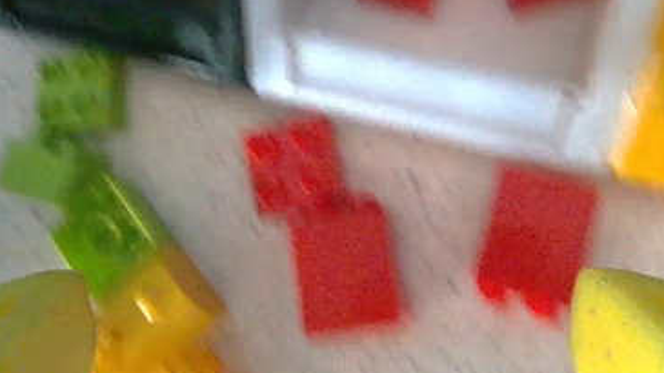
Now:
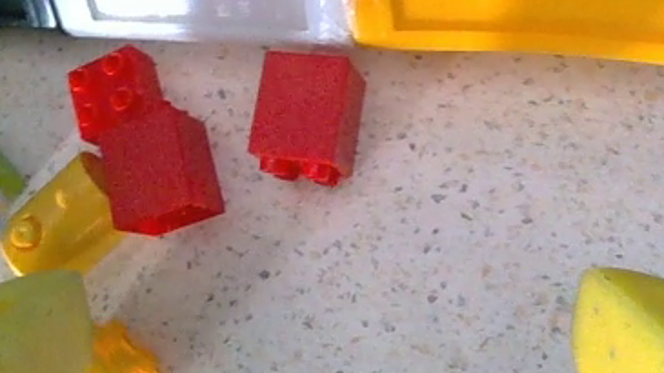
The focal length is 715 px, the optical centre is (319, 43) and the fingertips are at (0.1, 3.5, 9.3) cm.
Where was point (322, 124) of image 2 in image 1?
[565, 265]
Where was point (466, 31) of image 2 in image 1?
out of view
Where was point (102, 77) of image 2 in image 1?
[290, 151]
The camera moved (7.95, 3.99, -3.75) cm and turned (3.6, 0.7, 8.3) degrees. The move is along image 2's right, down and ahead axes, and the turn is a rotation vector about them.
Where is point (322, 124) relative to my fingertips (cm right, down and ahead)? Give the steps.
Match in image 1: (565, 265)
Lens distortion: small
With the camera's turn undone = (565, 265) rotated by (-3.6, -0.7, -8.3) degrees = (593, 276)
Disparity in x = 593 − 322 = 271 px
Pixels from centre = 593 − 319 = 274 px
Depth = (focal length × move right − pixels from centre × move ahead) / disparity = (715 × 7.95 − 274 × (-3.75)) / 271 = (5684.25 − (-1027.5)) / 271 = 6711.75 / 271 = 24.8 cm
Right of the camera = (x − centre x) × depth / focal length = (322 − 319) × 24.8 / 715 = 0.1 cm
Down from the camera = (y − centre y) × depth / focal length = (124 − 43) × 24.8 / 715 = 2.8 cm
From the fingertips = (right, down, depth) − fingertips = (0.1, 2.8, 24.8) − (0.1, 3.5, 9.3) = (0.0, -0.7, 15.5) cm
Between the fingers? no
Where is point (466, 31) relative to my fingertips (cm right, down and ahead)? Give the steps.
Match in image 1: out of view, so can't triangulate
Depth by eye ≈ 24.0 cm
Right of the camera = (x − centre x) × depth / focal length = (466 − 319) × 24.0 / 715 = 4.9 cm
Down from the camera = (y − centre y) × depth / focal length = (31 − 43) × 24.0 / 715 = -0.4 cm
From the fingertips = (right, down, depth) − fingertips = (4.9, -0.4, 24.0) − (0.1, 3.5, 9.3) = (4.8, -3.9, 14.7) cm
Between the fingers? no
